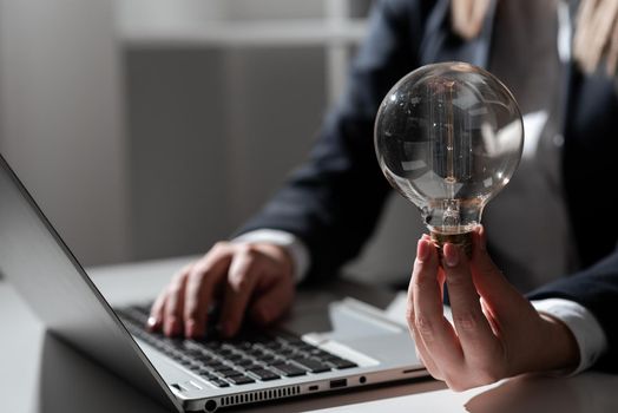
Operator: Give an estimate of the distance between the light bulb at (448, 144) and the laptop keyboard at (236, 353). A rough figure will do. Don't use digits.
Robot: Twenty-seven centimetres.
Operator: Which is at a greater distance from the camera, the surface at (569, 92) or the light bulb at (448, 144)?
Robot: The surface at (569, 92).
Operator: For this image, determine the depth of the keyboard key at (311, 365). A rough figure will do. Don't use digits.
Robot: One hundred sixteen centimetres.
